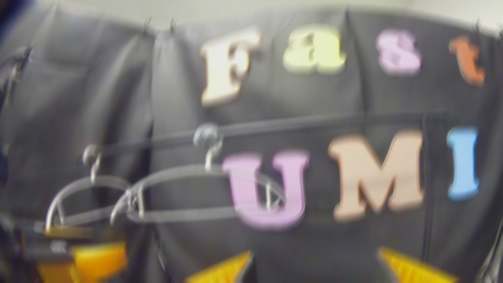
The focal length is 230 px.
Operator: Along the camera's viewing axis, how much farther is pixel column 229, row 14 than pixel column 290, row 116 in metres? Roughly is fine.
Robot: 0.19
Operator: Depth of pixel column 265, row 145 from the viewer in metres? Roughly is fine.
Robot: 0.80
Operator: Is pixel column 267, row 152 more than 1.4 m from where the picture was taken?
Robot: No.
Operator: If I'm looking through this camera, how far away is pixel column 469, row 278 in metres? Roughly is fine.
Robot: 0.47
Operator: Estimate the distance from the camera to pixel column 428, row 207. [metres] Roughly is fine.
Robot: 0.36
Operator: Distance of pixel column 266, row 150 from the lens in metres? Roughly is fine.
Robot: 0.79
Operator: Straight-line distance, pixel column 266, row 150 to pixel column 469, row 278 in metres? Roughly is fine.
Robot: 1.19
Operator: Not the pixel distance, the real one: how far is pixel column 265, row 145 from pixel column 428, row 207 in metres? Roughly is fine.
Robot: 0.57
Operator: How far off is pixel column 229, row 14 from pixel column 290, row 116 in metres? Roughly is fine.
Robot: 0.72
